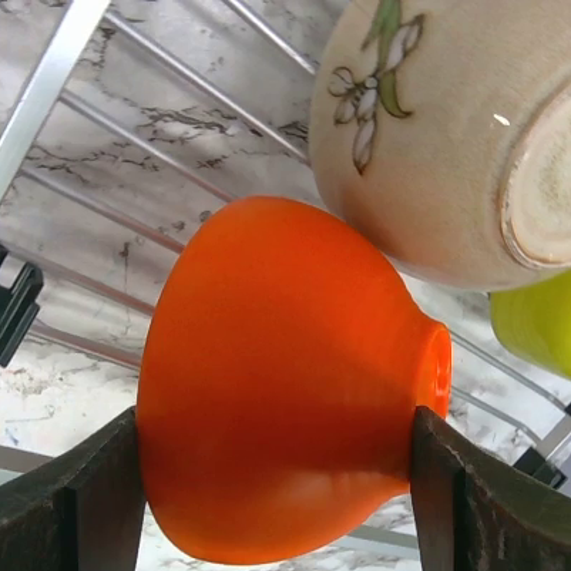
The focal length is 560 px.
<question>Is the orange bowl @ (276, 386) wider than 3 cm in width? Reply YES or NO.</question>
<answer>YES.</answer>
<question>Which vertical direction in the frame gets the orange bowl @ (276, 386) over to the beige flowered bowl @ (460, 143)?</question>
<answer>up</answer>
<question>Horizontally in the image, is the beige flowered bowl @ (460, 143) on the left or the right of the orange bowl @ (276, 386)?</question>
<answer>right</answer>
